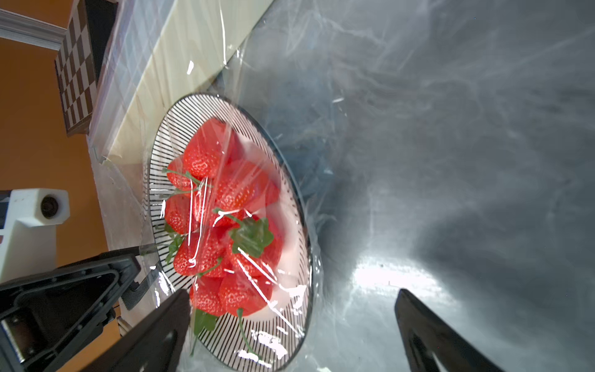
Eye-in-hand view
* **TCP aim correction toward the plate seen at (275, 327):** left: 1 cm, then down: 7 cm
